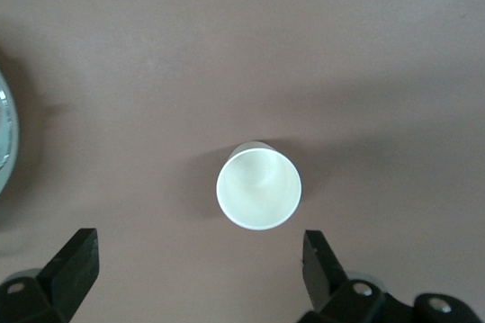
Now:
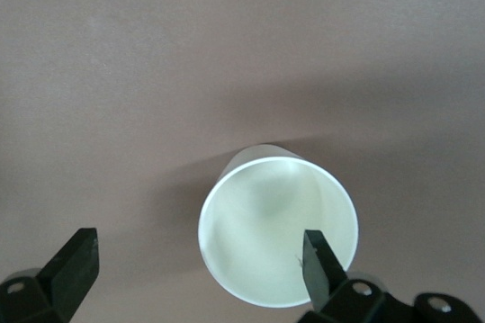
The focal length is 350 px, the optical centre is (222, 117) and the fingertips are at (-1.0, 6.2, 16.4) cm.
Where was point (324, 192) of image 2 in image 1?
[288, 177]
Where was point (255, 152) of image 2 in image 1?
[249, 146]
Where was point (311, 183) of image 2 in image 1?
[282, 169]
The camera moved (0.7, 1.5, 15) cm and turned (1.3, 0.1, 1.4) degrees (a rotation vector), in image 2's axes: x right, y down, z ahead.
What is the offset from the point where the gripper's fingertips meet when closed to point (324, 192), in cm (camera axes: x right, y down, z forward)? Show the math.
Same point in image 1: (288, 177)
Lens distortion: small
With the camera's turn undone = (288, 177) rotated by (-1.3, -0.1, -1.4) degrees = (289, 184)
Parallax in x = 289 - 324 = -35 px
Pixels from centre = 289 - 222 = 67 px
Depth = (focal length * move right - pixels from centre * move ahead) / parallax = (350 * 0.7 - 67 * 15) / (-35) = (245 - 1005) / (-35) = -760 / (-35) = 21.7 cm
Right of the camera = (x - centre x) * depth / focal length = (324 - 222) * 21.7 / 350 = 6.3 cm
Down from the camera = (y - centre y) * depth / focal length = (192 - 117) * 21.7 / 350 = 4.7 cm
From the fingertips = (right, down, depth) - fingertips = (6.3, 4.7, 21.7) - (-1.0, 6.2, 16.4) = (7.3, -1.5, 5.3) cm
Is that point where the fingertips would close? no
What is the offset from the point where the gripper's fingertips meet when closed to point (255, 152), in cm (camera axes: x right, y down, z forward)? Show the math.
Same point in image 1: (249, 146)
Lens distortion: small
With the camera's turn undone = (249, 146) rotated by (-1.3, -0.1, -1.4) degrees = (249, 153)
Parallax in x = 249 - 255 = -6 px, too small to triangulate
Depth: about 20.5 cm
Right of the camera = (x - centre x) * depth / focal length = (255 - 222) * 20.5 / 350 = 1.9 cm
Down from the camera = (y - centre y) * depth / focal length = (152 - 117) * 20.5 / 350 = 2.0 cm
From the fingertips = (right, down, depth) - fingertips = (1.9, 2.0, 20.5) - (-1.0, 6.2, 16.4) = (2.9, -4.2, 4.1) cm
Is that point where the fingertips would close? no
